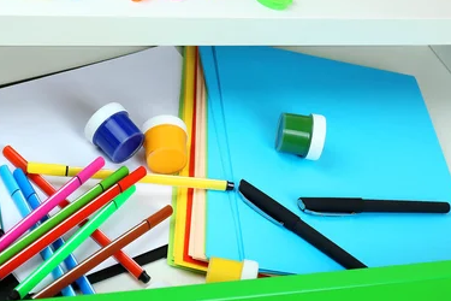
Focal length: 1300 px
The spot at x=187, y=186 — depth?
approximately 109.2 centimetres

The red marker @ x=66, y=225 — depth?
approximately 101.2 centimetres

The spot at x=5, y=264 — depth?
approximately 98.2 centimetres

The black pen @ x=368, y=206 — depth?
approximately 109.4 centimetres

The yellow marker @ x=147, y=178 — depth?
approximately 108.4 centimetres

